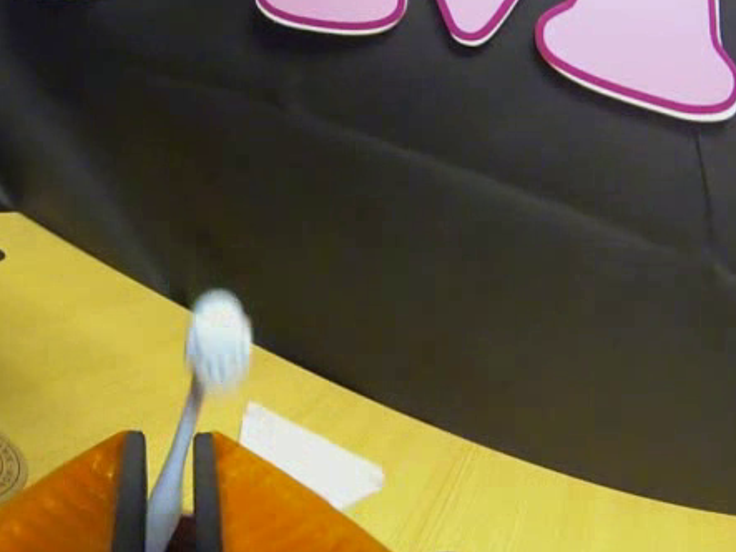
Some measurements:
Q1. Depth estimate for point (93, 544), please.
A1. 83mm

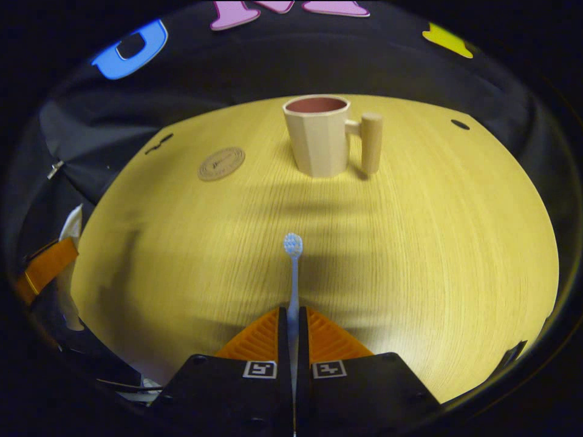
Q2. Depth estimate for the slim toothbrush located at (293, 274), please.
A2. 165mm

